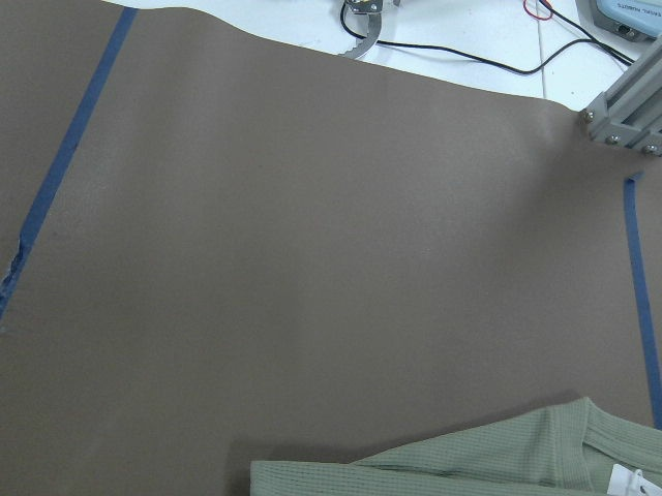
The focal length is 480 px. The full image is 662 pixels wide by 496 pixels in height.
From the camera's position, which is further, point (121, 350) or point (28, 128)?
point (28, 128)

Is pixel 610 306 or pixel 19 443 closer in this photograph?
pixel 19 443

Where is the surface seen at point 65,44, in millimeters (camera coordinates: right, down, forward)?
(-188, -146, 339)

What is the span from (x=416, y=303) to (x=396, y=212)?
6.5 cm

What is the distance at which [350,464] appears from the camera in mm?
257

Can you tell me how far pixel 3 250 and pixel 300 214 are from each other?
173mm

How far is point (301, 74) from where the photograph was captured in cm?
36.5

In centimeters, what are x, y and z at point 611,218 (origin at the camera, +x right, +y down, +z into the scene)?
(21.0, -2.4, 36.0)

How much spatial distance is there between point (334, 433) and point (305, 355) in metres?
0.045

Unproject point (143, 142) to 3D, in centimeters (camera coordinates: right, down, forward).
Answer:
(-12.4, -7.2, 31.7)

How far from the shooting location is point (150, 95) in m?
0.333

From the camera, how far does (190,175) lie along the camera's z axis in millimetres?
313

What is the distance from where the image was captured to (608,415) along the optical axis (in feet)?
0.960

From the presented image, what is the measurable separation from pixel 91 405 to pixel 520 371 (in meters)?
0.245

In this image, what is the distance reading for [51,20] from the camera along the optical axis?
0.345m

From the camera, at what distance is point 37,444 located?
0.236 m

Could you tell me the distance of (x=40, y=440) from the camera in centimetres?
23.7

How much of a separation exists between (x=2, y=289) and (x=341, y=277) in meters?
0.191

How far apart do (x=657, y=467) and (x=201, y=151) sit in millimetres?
344

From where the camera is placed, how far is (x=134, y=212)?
0.296 m

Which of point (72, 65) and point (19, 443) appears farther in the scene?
point (72, 65)

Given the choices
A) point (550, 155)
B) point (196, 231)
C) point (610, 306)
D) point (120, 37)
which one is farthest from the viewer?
point (550, 155)

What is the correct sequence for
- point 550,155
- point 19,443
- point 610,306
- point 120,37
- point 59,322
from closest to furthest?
point 19,443
point 59,322
point 610,306
point 120,37
point 550,155
